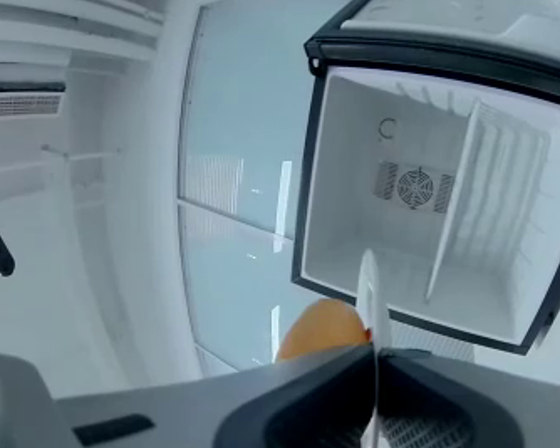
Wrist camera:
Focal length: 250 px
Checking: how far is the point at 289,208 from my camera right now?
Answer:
About 106.5 centimetres
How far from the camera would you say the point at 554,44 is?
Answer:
About 13.4 centimetres
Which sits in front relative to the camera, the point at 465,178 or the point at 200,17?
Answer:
The point at 465,178
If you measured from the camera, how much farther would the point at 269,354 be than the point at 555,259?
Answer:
About 121.6 centimetres
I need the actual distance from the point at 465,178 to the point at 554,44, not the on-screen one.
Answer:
About 31.7 centimetres
